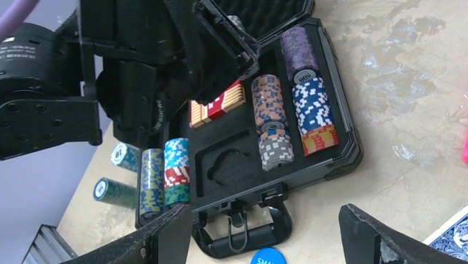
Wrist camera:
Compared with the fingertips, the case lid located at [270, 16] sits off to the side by 0.004 metres right.
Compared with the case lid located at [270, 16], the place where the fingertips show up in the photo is lower.
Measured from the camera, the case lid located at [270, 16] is 0.439 metres away.
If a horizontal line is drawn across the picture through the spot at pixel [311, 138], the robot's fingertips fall below it.
